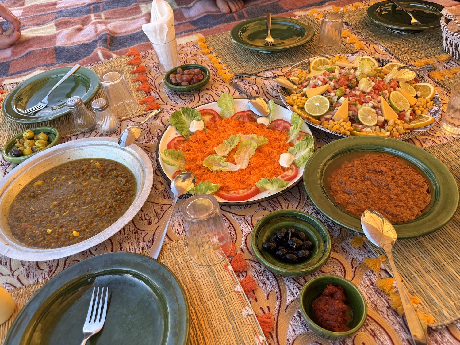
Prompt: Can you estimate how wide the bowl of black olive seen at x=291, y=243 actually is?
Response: About 11.4 centimetres

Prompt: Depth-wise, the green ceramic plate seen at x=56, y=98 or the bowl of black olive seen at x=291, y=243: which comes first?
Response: The bowl of black olive

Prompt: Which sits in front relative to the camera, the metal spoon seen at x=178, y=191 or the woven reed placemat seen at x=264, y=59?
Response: The metal spoon

